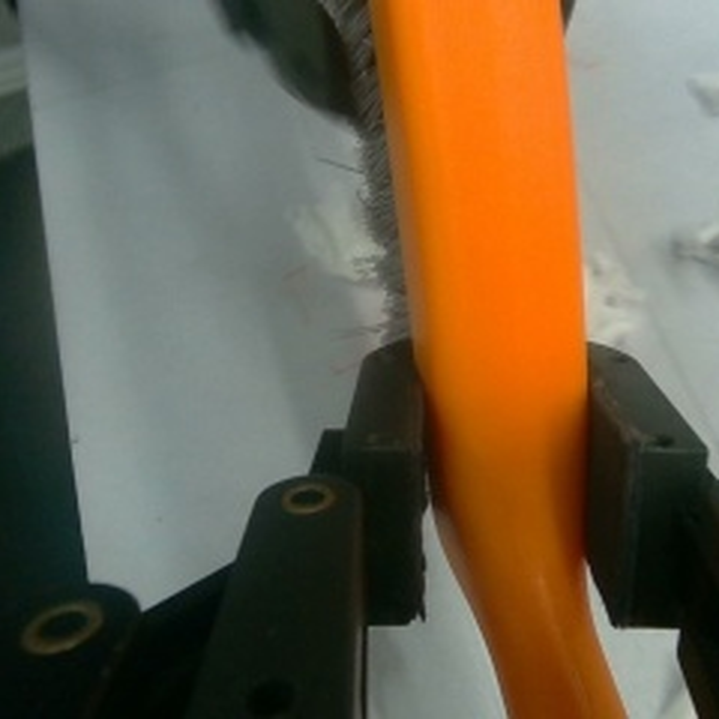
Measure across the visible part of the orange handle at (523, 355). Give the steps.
Real span ≈ 2.2 cm
Edge pixels: (417, 365), (582, 350)
Span in pixels = sqrt((582 - 417)^2 + (365 - 350)^2) = 166 px
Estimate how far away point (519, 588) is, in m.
0.09
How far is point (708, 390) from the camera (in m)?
0.21
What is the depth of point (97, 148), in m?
0.26
